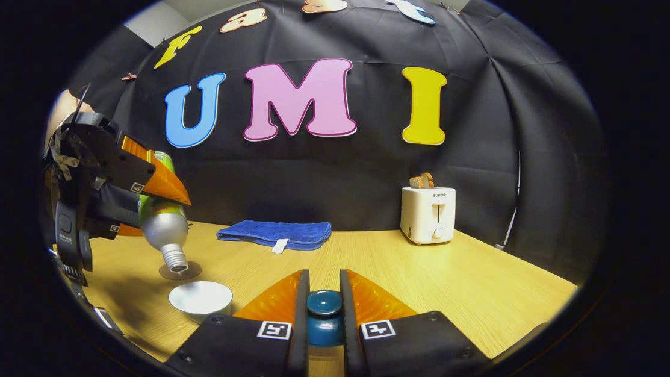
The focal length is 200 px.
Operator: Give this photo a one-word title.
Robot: Robotics
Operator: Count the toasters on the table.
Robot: There is one toaster.
Operator: What distance separates the spot @ (324, 318) from the camera?
Robot: around 3.5 inches
Operator: How far is the spot at pixel (468, 251) from where the picture was taken?
Robot: around 14.8 inches
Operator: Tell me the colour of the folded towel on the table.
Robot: The folded towel is blue.
